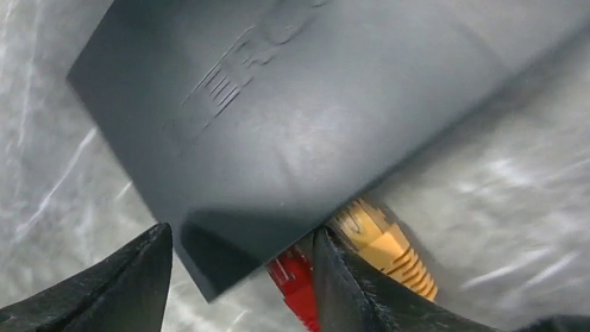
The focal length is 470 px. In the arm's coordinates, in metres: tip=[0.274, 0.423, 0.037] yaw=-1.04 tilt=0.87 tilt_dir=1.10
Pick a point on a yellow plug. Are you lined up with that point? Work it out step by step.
Yellow plug: at (378, 239)
Spot straight below the gripper: (239, 236)
Gap right in the image ≈ 0.042 m
Gap up in the image ≈ 0.004 m
Image right, in the arm's axes = (cos(yaw), sin(yaw)) = (cos(-1.04), sin(-1.04)) = (0.506, -0.862)
Image up, in the arm's axes = (-sin(yaw), cos(yaw)) = (0.862, 0.506)
Move = gap right × image right + gap up × image up = 0.042 × (0.506, -0.862) + 0.004 × (0.862, 0.506) = (0.025, -0.034) m
Goal = tip + move = (0.274, 0.423) + (0.025, -0.034) = (0.299, 0.389) m
Length of the move = √(0.025² + (-0.034)²) = 0.042 m
Lined up (within 0.02 m)? 0.042 ≥ 0.02, so no
